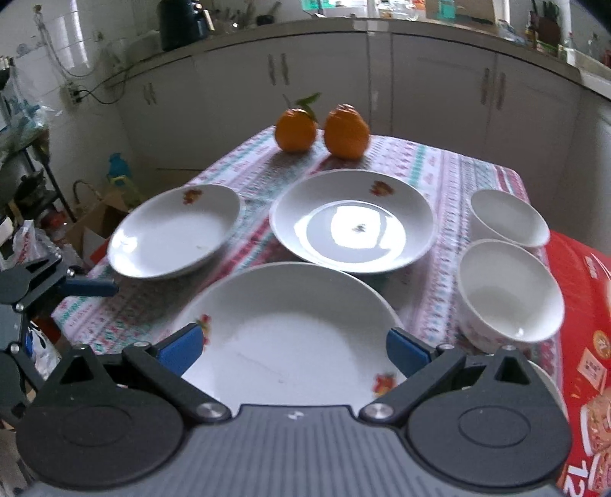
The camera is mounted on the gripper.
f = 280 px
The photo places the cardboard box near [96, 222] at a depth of 929 mm.
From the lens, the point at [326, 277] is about 242 mm away.
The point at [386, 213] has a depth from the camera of 342 mm.
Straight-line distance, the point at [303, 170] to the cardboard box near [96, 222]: 945 mm.
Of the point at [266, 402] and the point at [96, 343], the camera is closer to the point at [266, 402].
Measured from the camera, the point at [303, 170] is 445 mm away.
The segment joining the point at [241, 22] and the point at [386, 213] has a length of 1569 mm.
